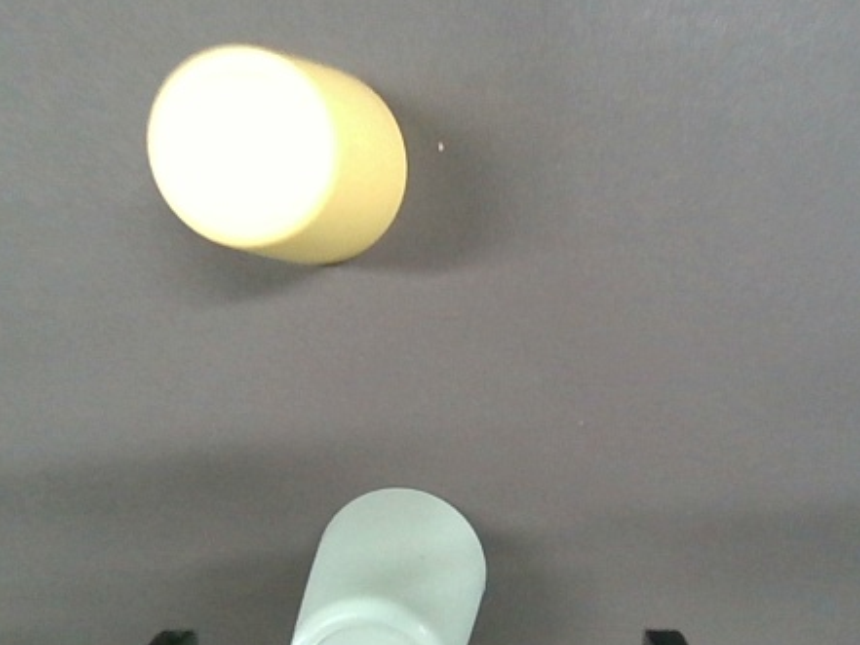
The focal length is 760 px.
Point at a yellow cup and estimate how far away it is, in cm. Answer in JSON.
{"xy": [275, 151], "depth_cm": 21.5}
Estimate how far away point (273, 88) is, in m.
0.211
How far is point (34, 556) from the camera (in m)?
0.341
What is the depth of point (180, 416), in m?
0.323
